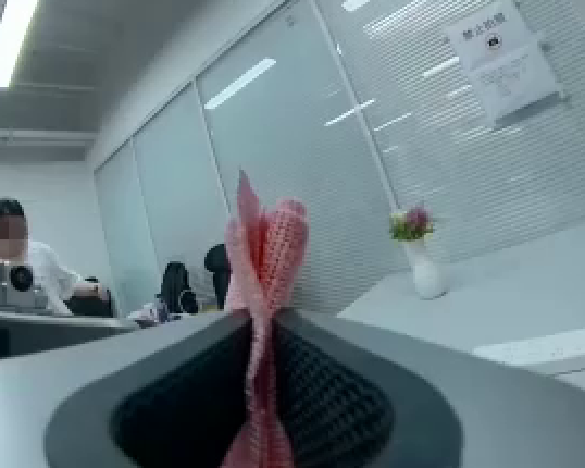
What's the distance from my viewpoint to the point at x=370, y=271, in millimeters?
1758 mm.
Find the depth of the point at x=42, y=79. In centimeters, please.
299.6 cm.
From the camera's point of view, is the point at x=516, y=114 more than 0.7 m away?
Yes.
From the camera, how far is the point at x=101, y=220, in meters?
3.805 m.
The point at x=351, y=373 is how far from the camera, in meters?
0.084 m.
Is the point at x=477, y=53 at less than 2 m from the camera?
Yes.
